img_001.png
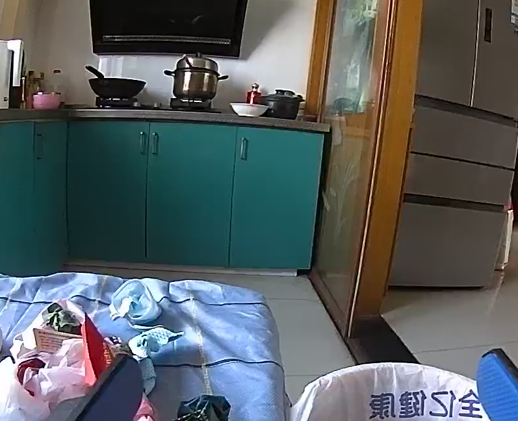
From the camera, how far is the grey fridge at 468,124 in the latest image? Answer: 1.80 m
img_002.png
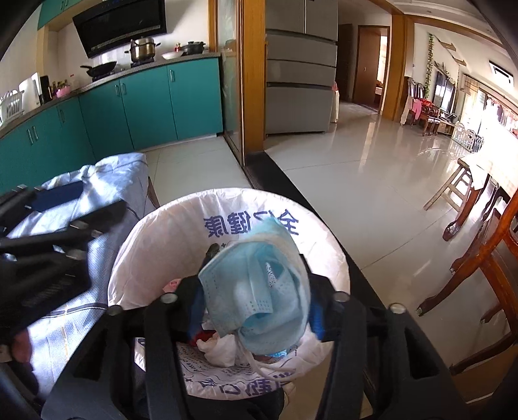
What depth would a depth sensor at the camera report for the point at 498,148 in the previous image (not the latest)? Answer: 1.83 m
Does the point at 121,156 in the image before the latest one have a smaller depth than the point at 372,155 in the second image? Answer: No
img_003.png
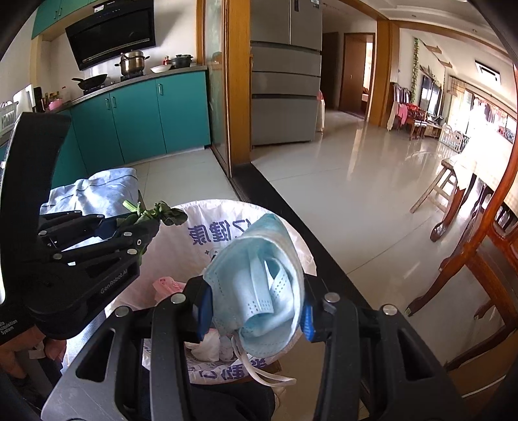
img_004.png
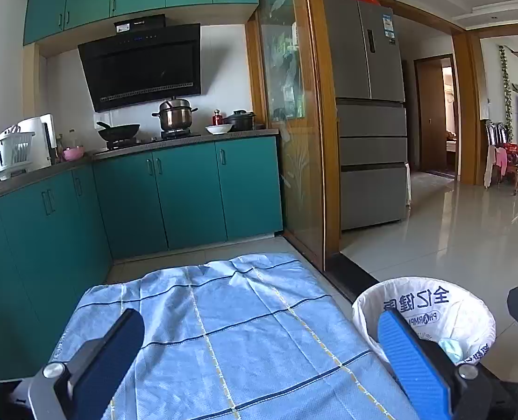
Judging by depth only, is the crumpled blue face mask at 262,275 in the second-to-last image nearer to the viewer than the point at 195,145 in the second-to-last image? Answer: Yes
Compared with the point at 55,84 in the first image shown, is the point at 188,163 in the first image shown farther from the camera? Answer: No
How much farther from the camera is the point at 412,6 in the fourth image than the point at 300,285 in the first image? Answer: 0.55 m
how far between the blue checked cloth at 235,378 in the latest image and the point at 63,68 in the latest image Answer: 2.69 m
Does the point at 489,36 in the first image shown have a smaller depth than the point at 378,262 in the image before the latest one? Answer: No
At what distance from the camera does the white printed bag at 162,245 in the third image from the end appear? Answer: 0.27 m
